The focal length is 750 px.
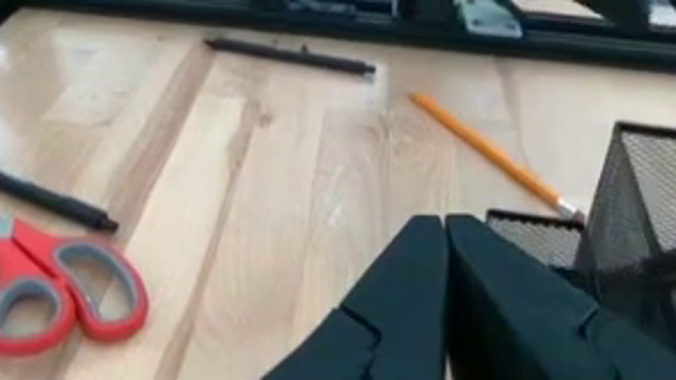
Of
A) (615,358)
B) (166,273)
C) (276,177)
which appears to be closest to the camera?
(615,358)

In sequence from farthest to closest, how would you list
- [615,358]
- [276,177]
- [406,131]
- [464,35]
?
1. [464,35]
2. [406,131]
3. [276,177]
4. [615,358]

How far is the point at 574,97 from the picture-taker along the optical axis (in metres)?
0.593

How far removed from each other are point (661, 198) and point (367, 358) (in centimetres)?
29.9

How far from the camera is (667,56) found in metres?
0.639

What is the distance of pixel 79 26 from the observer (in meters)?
0.623

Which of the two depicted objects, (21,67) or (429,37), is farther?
(429,37)

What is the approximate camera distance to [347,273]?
0.399 meters

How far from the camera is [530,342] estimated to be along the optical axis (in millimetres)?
67

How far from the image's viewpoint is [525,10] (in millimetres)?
704

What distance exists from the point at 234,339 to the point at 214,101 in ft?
0.752

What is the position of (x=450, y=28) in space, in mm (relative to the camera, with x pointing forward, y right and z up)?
(640, 100, 143)

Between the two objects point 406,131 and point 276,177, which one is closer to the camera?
point 276,177

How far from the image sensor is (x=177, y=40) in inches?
24.19

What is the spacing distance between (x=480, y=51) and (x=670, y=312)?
15.89 inches

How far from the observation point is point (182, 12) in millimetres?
638

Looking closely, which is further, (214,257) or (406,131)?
(406,131)

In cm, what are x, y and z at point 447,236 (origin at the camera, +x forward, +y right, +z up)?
(9.6, 1.4, -0.6)

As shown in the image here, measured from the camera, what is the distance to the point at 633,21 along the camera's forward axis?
27.3cm

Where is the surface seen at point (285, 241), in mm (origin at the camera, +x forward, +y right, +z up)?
(416, -29, -28)

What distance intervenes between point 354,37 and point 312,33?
0.120 feet

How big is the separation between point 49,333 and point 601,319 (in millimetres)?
306
